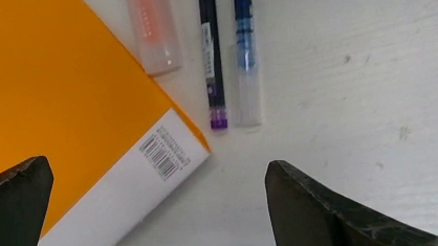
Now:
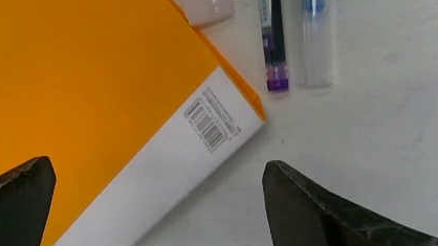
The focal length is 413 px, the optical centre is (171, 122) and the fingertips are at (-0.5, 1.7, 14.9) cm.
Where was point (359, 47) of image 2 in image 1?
[281, 96]
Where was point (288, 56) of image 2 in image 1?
[227, 101]
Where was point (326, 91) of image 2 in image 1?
[256, 129]
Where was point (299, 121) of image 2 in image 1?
[236, 153]
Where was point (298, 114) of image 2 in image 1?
[235, 147]
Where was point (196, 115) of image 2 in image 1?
[151, 149]
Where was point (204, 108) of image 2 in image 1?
[158, 143]
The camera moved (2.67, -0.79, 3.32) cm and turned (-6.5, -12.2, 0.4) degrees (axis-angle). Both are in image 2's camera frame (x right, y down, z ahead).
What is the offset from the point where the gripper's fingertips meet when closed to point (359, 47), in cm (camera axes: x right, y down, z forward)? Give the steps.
Match in image 1: (281, 96)
Lens distortion: small, but there's too little parallax to triangulate reliably
Depth ~ 16.6 cm
Right of the camera = (x - centre x) * depth / focal length = (359 - 171) * 16.6 / 413 = 7.6 cm
Down from the camera = (y - centre y) * depth / focal length = (47 - 122) * 16.6 / 413 = -3.0 cm
From the fingertips = (right, down, depth) - fingertips = (7.6, -3.0, 16.6) - (-0.5, 1.7, 14.9) = (8.1, -4.7, 1.7) cm
Between the fingers? no
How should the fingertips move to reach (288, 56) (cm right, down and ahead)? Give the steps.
Match in image 1: (227, 101)
Lens distortion: small
Without the rotation = (227, 101) rotated by (6.5, 12.2, -0.4) degrees = (322, 50)
Disparity in x = 322 - 288 = 34 px
Pixels from centre = 322 - 171 = 151 px
Depth = (focal length * move right - pixels from centre * move ahead) / disparity = (413 * 2.67 - 151 * 3.32) / 34 = (1102.71 - 501.32) / 34 = 601.39 / 34 = 17.7 cm
Right of the camera = (x - centre x) * depth / focal length = (288 - 171) * 17.7 / 413 = 5.0 cm
Down from the camera = (y - centre y) * depth / focal length = (56 - 122) * 17.7 / 413 = -2.8 cm
From the fingertips = (right, down, depth) - fingertips = (5.0, -2.8, 17.7) - (-0.5, 1.7, 14.9) = (5.5, -4.5, 2.8) cm
Between the fingers? no
